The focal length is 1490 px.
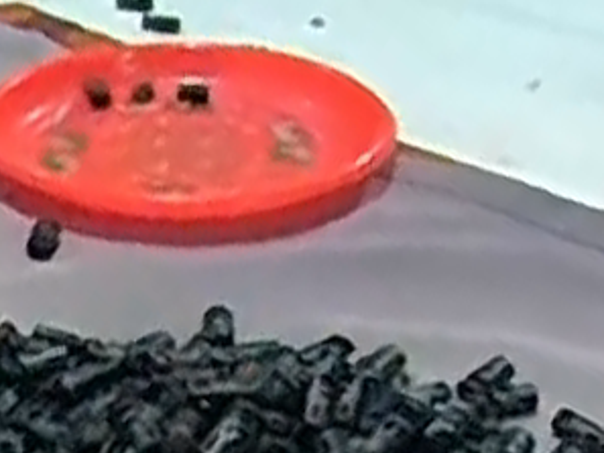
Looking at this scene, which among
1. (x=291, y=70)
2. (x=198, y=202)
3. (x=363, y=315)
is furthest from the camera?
(x=291, y=70)

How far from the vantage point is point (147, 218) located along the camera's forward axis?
30.20 inches

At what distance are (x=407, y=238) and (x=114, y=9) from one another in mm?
458

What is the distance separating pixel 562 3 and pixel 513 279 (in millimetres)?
637

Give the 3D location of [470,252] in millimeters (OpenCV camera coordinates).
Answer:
(83, 13, 743)

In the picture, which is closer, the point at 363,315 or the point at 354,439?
the point at 354,439

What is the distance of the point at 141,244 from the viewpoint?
0.739 meters

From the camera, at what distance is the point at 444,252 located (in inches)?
29.14

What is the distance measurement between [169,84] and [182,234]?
19.7 centimetres

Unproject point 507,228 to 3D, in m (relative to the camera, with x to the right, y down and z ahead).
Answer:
(0.104, 0.001, 0.765)

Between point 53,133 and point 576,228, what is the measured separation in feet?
0.996

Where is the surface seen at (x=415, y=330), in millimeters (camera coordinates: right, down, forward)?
(50, 46, 663)

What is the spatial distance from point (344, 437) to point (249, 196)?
1.041 feet

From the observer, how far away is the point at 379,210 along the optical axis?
2.597ft

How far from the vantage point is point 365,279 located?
71.2 cm

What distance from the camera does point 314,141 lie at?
88.3cm

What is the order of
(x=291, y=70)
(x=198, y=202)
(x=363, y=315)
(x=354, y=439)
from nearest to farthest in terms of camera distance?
(x=354, y=439), (x=363, y=315), (x=198, y=202), (x=291, y=70)

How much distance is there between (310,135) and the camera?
889 millimetres

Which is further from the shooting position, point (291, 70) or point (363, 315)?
point (291, 70)

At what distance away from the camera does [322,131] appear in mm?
887

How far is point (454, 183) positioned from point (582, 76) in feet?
0.795

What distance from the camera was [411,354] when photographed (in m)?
0.644

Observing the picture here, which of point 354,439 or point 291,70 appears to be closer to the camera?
point 354,439
